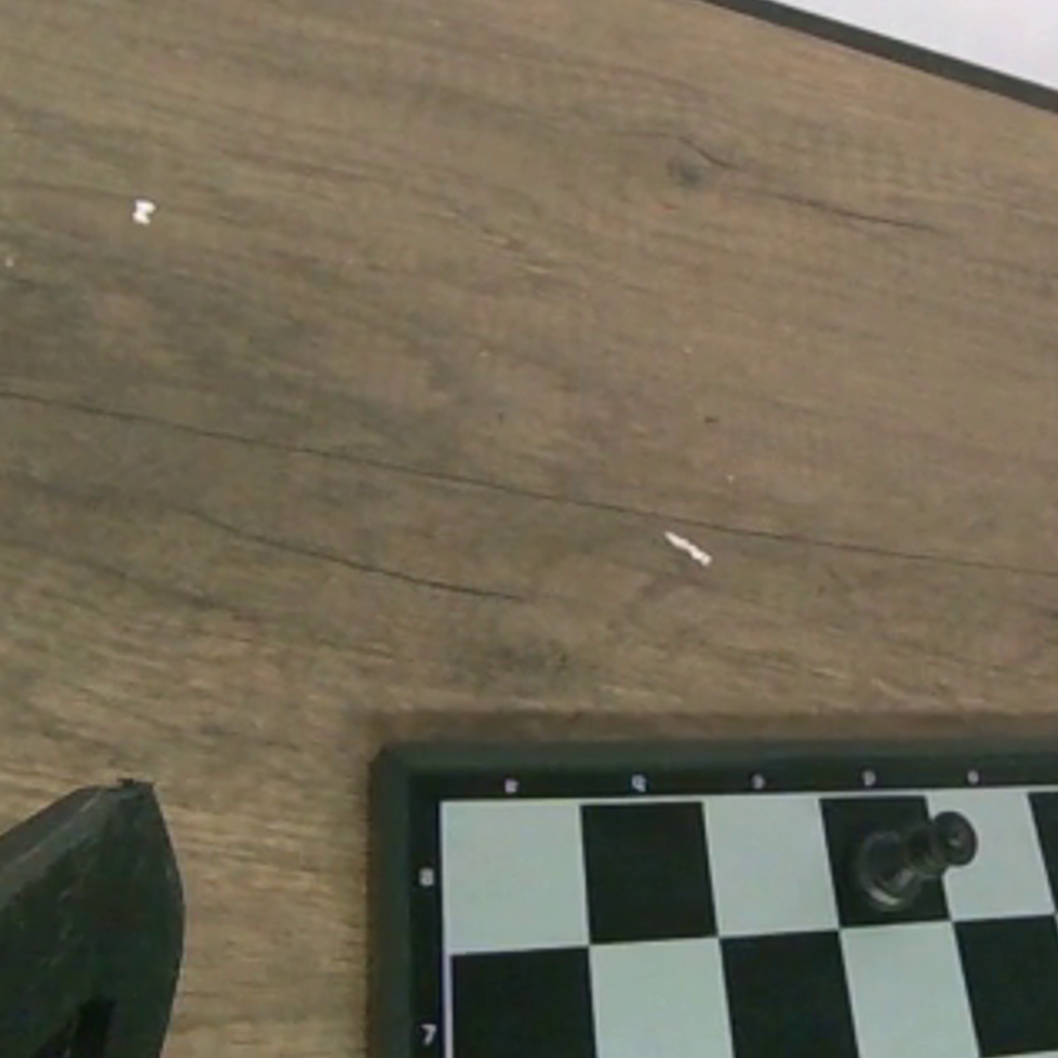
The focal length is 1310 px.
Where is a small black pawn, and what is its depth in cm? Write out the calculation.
Location: (903, 856)
Edges: (856, 882), (976, 842)
Span in the image = √((976 − 856)² + (882 − 842)²) = 126 px
Actual span ≈ 3.1 cm
Depth = focal length × actual span ÷ span in the image = 1310 × 3.1 ÷ 126 = 32.2 cm
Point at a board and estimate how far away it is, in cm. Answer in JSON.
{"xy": [637, 963], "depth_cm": 29.3}
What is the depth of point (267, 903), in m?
0.288
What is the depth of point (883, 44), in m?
0.560
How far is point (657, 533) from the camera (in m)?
0.375
